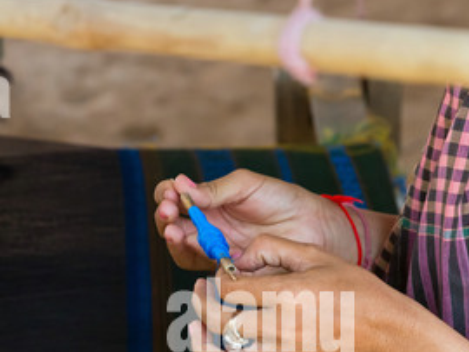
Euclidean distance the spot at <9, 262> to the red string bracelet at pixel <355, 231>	0.34 m.
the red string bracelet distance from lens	1.21 m.
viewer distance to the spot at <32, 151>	1.53 m.
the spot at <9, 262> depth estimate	1.38 m.
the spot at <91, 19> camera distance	0.78 m.
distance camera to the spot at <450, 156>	1.08 m.
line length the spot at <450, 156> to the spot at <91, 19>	0.37 m.
